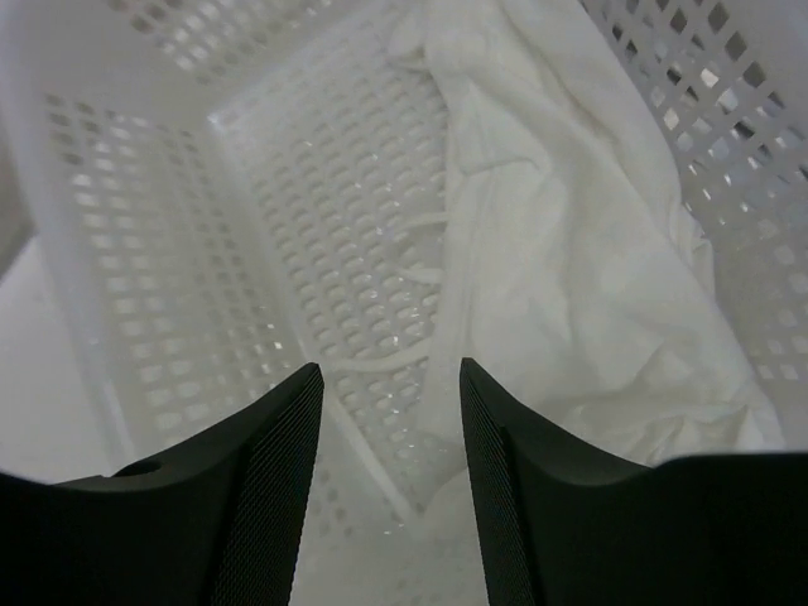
Point to the clothes. Answer 'n/a' if you can't see it.
Answer:
(575,240)
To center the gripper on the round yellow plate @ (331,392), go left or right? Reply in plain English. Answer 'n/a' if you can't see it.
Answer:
n/a
